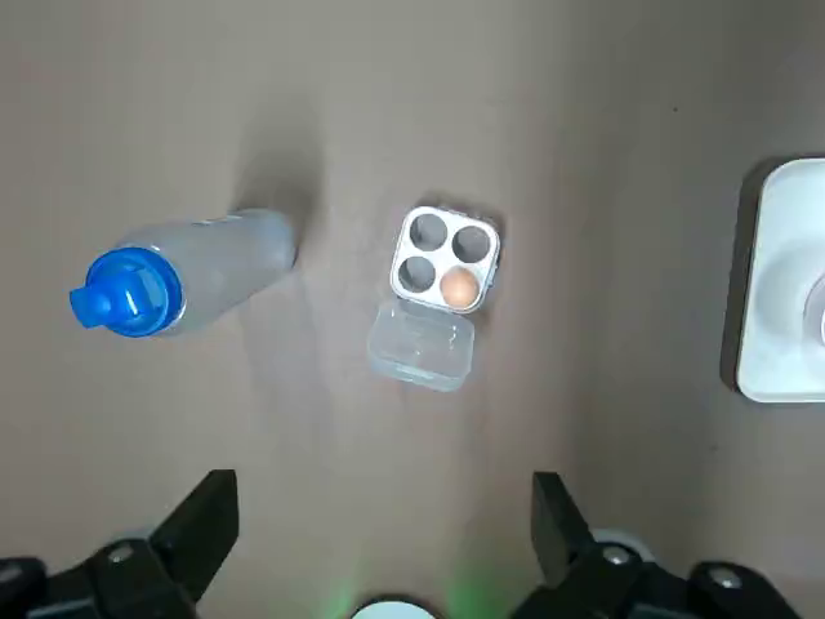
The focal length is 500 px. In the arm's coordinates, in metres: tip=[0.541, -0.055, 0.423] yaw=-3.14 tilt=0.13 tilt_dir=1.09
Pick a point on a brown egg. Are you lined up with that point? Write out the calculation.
Brown egg: pixel (459, 284)
Going straight down, the gripper lands at: (434, 276)
Error right in the picture ~ 0.026 m
Error up in the picture ~ -0.005 m
Picture right, in the arm's axes = (cos(yaw), sin(yaw)) = (cos(-3.14), sin(-3.14)) = (-1.000, -0.002)
Picture up, in the arm's axes = (-sin(yaw), cos(yaw)) = (0.002, -1.000)
Move = error right * picture right + error up * picture up = 0.026 * (-1.000, -0.002) + (-0.005) * (0.002, -1.000) = (-0.026, 0.005) m
New position = tip + move = (0.541, -0.055) + (-0.026, 0.005) = (0.515, -0.050) m
Length of the move = sqrt((-0.026)**2 + 0.005**2) = 0.026 m
Lined up (within 0.02 m)? 0.026 >= 0.02, so no
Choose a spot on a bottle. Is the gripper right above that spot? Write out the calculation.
Bottle: pixel (170, 277)
Going straight down, the gripper lands at: (434, 276)
Error right in the picture ~ -0.176 m
Error up in the picture ~ 0.031 m
Picture right, in the arm's axes = (cos(yaw), sin(yaw)) = (cos(-3.14), sin(-3.14)) = (-1.000, -0.002)
Picture up, in the arm's axes = (-sin(yaw), cos(yaw)) = (0.002, -1.000)
Move = error right * picture right + error up * picture up = -0.176 * (-1.000, -0.002) + 0.031 * (0.002, -1.000) = (0.176, -0.031) m
New position = tip + move = (0.541, -0.055) + (0.176, -0.031) = (0.717, -0.086) m
Length of the move = sqrt(0.176**2 + (-0.031)**2) = 0.179 m
Lined up (within 0.02 m)? 0.179 >= 0.02, so no
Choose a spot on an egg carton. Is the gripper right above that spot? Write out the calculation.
Egg carton: pixel (440, 239)
Going straight down, the gripper lands at: (434, 276)
Error right in the picture ~ 0.005 m
Error up in the picture ~ 0.039 m
Picture right, in the arm's axes = (cos(yaw), sin(yaw)) = (cos(-3.14), sin(-3.14)) = (-1.000, -0.002)
Picture up, in the arm's axes = (-sin(yaw), cos(yaw)) = (0.002, -1.000)
Move = error right * picture right + error up * picture up = 0.005 * (-1.000, -0.002) + 0.039 * (0.002, -1.000) = (-0.005, -0.039) m
New position = tip + move = (0.541, -0.055) + (-0.005, -0.039) = (0.536, -0.094) m
Length of the move = sqrt((-0.005)**2 + (-0.039)**2) = 0.039 m
Lined up (within 0.02 m)? 0.039 >= 0.02, so no
